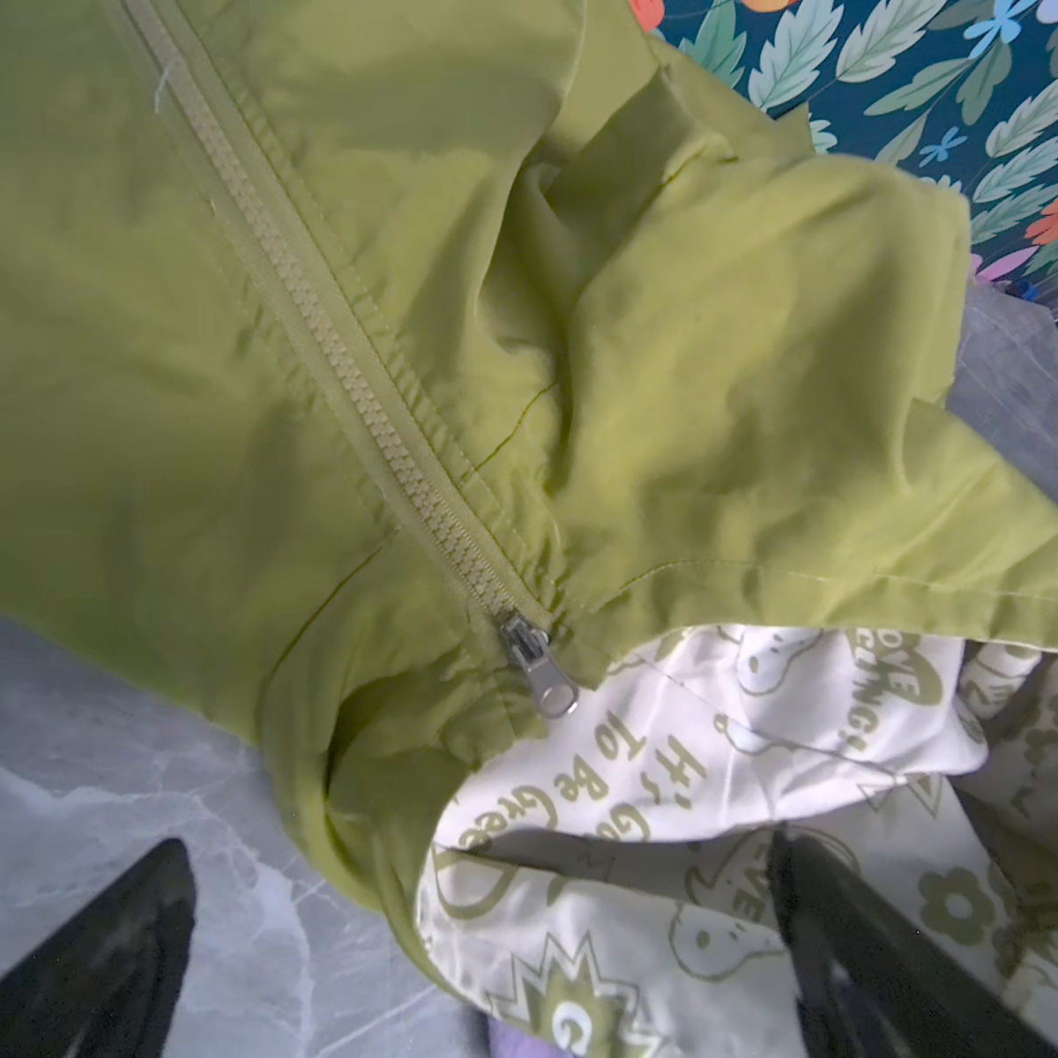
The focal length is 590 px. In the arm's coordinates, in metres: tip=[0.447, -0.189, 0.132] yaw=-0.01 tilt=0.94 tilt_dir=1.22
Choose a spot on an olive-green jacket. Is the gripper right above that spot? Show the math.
Olive-green jacket: pixel (229, 320)
Where the gripper would land: (388, 853)
Offset right in the picture ~ -0.054 m
Offset up in the picture ~ 0.117 m
Picture right, in the arm's axes = (cos(yaw), sin(yaw)) = (cos(-0.01), sin(-0.01)) = (1.000, -0.010)
Picture up, in the arm's axes = (-sin(yaw), cos(yaw)) = (0.010, 1.000)
Move = offset right * picture right + offset up * picture up = -0.054 * (1.000, -0.010) + 0.117 * (0.010, 1.000) = (-0.053, 0.118) m
Target = tip + move = (0.447, -0.189) + (-0.053, 0.118) = (0.394, -0.071) m
Length of the move = sqrt((-0.053)**2 + 0.118**2) = 0.129 m
Lined up (within 0.02 m)? 0.129 >= 0.02, so no
